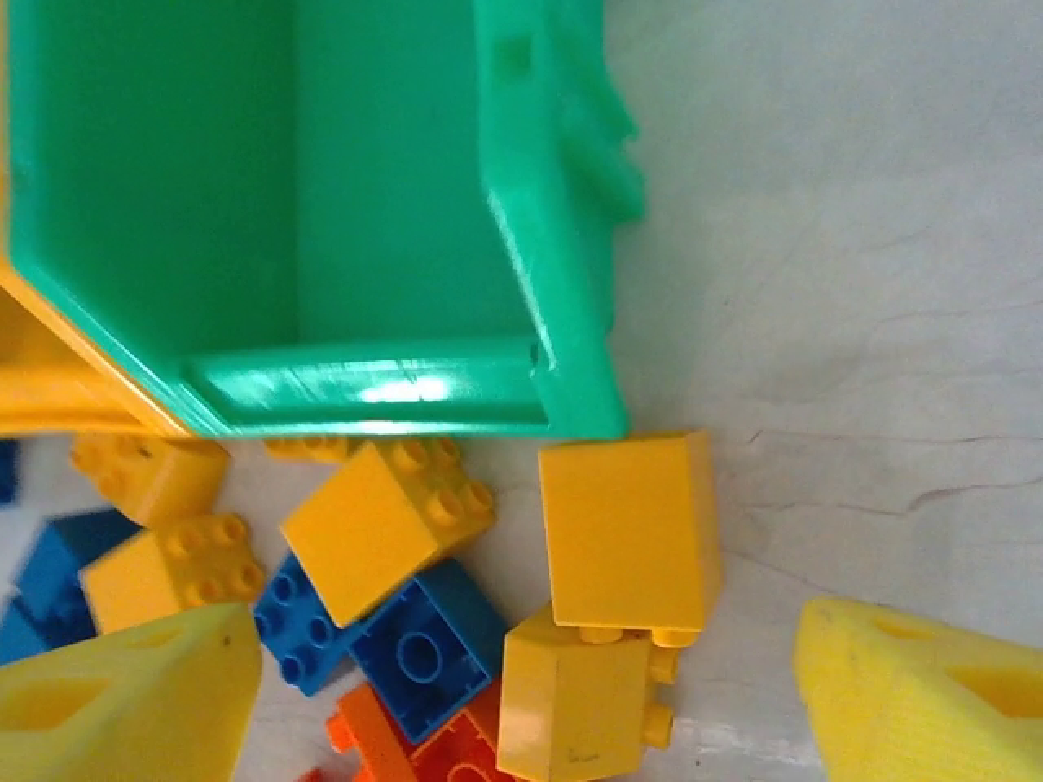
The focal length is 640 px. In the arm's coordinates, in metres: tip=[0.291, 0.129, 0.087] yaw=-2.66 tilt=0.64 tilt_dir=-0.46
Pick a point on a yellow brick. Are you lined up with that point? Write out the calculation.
Yellow brick: at (631, 530)
Going straight down, the gripper lands at: (606, 570)
Offset right in the image ≈ 0.006 m
Offset up in the image ≈ 0.008 m
Image right, in the arm's axes = (cos(yaw), sin(yaw)) = (cos(-2.66), sin(-2.66)) = (-0.886, -0.463)
Image up, in the arm's axes = (-sin(yaw), cos(yaw)) = (0.463, -0.886)
Move = offset right × image right + offset up × image up = 0.006 × (-0.886, -0.463) + 0.008 × (0.463, -0.886) = (-0.002, -0.010) m
Target = tip + move = (0.291, 0.129) + (-0.002, -0.010) = (0.289, 0.119) m
Length of the move = √((-0.002)² + (-0.010)²) = 0.010 m
Lined up (within 0.02 m)? 0.010 < 0.02, so yes
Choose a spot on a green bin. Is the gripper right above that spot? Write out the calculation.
Green bin: at (245, 162)
Going straight down, the gripper lands at: (606, 570)
Offset right in the image ≈ -0.105 m
Offset up in the image ≈ 0.106 m
Image right, in the arm's axes = (cos(yaw), sin(yaw)) = (cos(-2.66), sin(-2.66)) = (-0.886, -0.463)
Image up, in the arm's axes = (-sin(yaw), cos(yaw)) = (0.463, -0.886)
Move = offset right × image right + offset up × image up = -0.105 × (-0.886, -0.463) + 0.106 × (0.463, -0.886) = (0.142, -0.045) m
Target = tip + move = (0.291, 0.129) + (0.142, -0.045) = (0.433, 0.084) m
Length of the move = √(0.142² + (-0.045)²) = 0.149 m
Lined up (within 0.02 m)? 0.149 ≥ 0.02, so no
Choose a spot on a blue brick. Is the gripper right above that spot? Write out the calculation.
Blue brick: at (427, 650)
Going straight down, the gripper lands at: (606, 570)
Offset right in the image ≈ -0.053 m
Offset up in the image ≈ -0.029 m
Image right, in the arm's axes = (cos(yaw), sin(yaw)) = (cos(-2.66), sin(-2.66)) = (-0.886, -0.463)
Image up, in the arm's axes = (-sin(yaw), cos(yaw)) = (0.463, -0.886)
Move = offset right × image right + offset up × image up = -0.053 × (-0.886, -0.463) + (-0.029) × (0.463, -0.886) = (0.034, 0.050) m
Target = tip + move = (0.291, 0.129) + (0.034, 0.050) = (0.325, 0.179) m
Length of the move = √(0.034² + 0.050²) = 0.060 m
Lined up (within 0.02 m)? 0.060 ≥ 0.02, so no
